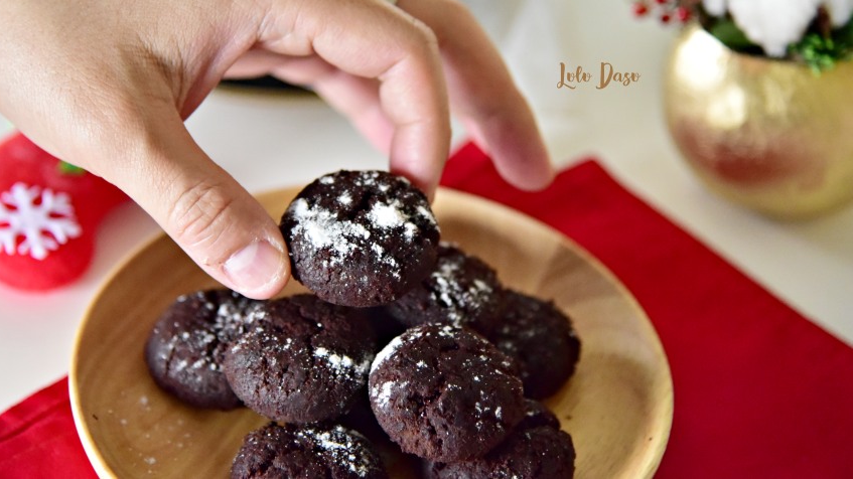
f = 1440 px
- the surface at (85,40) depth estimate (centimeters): 41
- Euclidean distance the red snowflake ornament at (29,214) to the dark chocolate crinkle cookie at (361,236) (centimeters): 13
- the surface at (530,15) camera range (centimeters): 57
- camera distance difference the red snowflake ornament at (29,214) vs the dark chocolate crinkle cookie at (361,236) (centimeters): 7
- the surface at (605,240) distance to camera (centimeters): 52
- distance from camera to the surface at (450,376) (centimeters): 40
